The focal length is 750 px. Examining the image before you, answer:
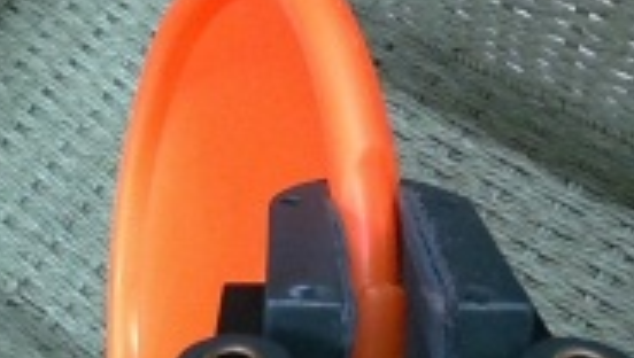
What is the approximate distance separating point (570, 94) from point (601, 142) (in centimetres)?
2.4

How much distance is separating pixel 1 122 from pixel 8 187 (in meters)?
0.04

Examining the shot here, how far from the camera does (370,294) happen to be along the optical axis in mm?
90

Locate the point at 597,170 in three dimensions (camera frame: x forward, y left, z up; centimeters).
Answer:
(30.3, -11.2, 0.3)

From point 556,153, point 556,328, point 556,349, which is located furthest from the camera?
point 556,153

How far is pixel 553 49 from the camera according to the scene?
28.7cm

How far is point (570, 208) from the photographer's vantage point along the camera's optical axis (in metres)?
0.30

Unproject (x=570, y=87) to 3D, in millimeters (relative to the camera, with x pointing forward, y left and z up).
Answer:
(301, -100, 36)

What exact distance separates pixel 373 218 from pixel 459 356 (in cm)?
2.6

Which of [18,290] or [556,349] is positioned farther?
[18,290]

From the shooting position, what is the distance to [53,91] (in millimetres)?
360

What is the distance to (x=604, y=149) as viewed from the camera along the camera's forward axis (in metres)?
0.31

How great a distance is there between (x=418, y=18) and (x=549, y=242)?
0.11 meters

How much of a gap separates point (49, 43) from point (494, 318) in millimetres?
343

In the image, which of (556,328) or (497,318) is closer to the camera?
(497,318)

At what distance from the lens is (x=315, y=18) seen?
5.17 inches

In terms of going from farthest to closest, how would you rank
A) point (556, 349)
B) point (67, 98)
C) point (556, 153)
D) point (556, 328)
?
1. point (67, 98)
2. point (556, 153)
3. point (556, 328)
4. point (556, 349)

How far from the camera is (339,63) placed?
0.12 m

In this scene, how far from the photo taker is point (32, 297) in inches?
12.59

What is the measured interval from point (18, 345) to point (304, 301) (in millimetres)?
273

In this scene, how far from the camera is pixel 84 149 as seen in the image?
345 mm

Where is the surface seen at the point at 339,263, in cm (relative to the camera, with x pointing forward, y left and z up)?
(8.5, -0.2, -1.0)
